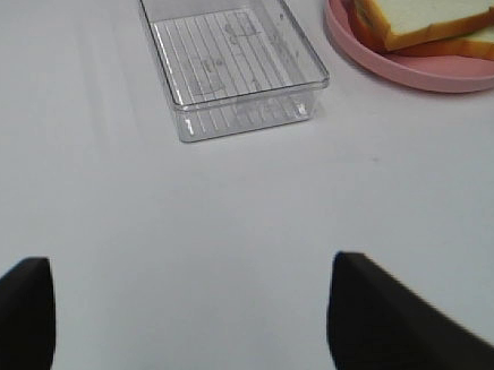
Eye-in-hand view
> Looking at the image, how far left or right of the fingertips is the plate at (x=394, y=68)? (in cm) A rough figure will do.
Right: 19 cm.
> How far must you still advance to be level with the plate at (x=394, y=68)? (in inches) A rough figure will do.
16 in.
